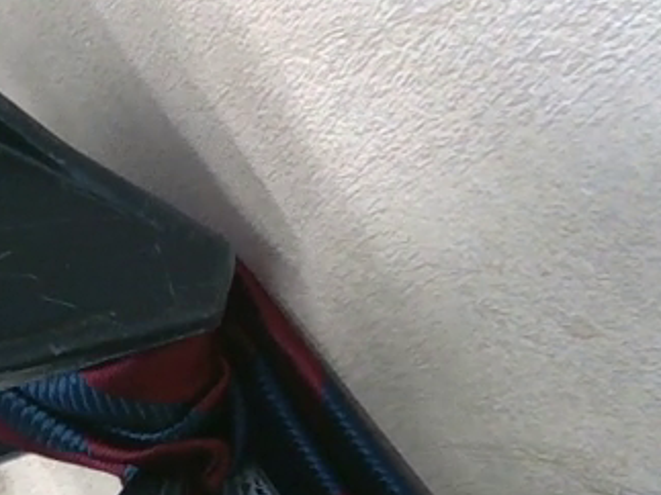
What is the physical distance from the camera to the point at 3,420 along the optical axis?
4.99 inches

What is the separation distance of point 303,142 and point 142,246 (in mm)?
27

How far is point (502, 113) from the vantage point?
0.105 metres

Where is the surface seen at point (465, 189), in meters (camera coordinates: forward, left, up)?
(0.111, -0.016, 0.007)

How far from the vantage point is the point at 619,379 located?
106 millimetres

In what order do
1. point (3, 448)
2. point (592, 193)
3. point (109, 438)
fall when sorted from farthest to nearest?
point (3, 448)
point (109, 438)
point (592, 193)

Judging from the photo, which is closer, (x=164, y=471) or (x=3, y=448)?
(x=164, y=471)

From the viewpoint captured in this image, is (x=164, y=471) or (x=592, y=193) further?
(x=164, y=471)

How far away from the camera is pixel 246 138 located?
0.133 metres

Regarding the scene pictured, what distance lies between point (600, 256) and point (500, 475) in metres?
0.035

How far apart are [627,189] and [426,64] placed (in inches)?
1.09

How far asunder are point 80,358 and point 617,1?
2.87 inches

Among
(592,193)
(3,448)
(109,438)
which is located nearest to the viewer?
(592,193)

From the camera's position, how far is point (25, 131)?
0.366 feet

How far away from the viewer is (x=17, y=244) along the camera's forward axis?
4.30 inches

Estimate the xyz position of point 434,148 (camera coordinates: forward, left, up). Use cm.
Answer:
(11.3, -1.3, 1.2)

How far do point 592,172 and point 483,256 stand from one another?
18mm

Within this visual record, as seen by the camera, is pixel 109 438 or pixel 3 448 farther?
pixel 3 448

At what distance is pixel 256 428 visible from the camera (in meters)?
0.140

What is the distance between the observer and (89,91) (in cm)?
15.5

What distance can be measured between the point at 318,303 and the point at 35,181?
0.045 meters

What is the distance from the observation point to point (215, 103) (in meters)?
0.135

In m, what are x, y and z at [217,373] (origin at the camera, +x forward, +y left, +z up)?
(0.138, 0.018, -0.020)
